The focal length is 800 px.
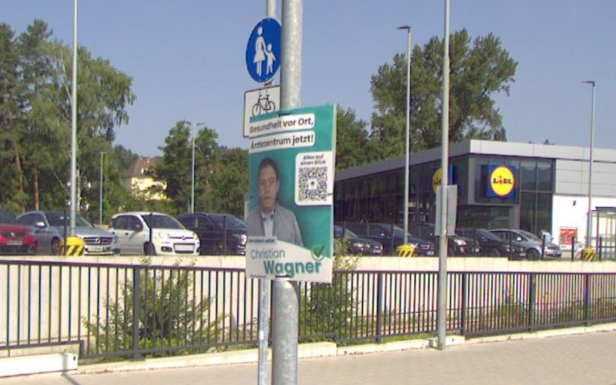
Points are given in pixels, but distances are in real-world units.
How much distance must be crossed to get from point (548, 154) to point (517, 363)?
42537mm

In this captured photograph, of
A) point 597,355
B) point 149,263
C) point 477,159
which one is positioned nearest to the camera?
point 149,263

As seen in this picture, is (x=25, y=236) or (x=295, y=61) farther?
(x=25, y=236)

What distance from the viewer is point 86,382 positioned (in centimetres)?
852

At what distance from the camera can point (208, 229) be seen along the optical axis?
21850mm

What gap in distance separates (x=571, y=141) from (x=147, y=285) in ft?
154

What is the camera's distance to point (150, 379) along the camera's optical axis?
9.00 m

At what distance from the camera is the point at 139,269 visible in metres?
10.0

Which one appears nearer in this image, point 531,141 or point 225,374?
point 225,374

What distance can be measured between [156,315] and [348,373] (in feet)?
8.63

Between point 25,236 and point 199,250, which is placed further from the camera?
point 199,250

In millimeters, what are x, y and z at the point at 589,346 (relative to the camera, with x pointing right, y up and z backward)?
(5161, -2763, -15372)

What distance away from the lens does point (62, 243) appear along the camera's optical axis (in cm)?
1874

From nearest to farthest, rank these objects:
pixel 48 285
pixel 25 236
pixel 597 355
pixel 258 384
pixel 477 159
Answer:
pixel 258 384, pixel 597 355, pixel 48 285, pixel 25 236, pixel 477 159

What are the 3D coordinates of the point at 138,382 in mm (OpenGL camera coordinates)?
(-1921, -2058, -8735)

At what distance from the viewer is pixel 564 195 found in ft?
175

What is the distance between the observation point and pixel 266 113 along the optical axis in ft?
13.9

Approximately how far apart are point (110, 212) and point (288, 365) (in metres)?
10.1

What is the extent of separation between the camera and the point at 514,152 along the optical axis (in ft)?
170

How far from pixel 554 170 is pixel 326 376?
45804 mm

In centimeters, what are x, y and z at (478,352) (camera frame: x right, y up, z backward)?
(276, -254, -1335)

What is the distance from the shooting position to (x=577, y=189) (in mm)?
53623

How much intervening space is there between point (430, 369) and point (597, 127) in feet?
101
